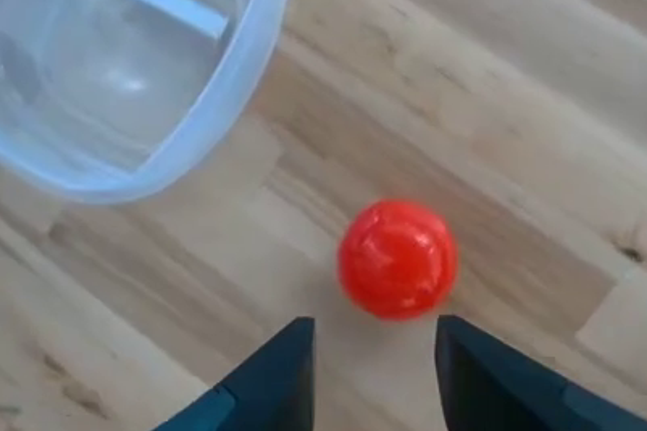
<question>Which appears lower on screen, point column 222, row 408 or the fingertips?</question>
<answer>Point column 222, row 408.</answer>
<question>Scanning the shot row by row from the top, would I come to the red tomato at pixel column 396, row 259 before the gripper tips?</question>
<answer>Yes.</answer>
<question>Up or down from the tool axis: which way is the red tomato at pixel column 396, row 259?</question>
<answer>Down.</answer>
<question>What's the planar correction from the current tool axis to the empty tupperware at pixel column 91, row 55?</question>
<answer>144 mm left; 55 mm up.</answer>
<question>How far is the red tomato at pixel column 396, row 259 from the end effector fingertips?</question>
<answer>About 116 mm.</answer>
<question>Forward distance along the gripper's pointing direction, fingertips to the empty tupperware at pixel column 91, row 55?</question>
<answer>About 213 mm.</answer>
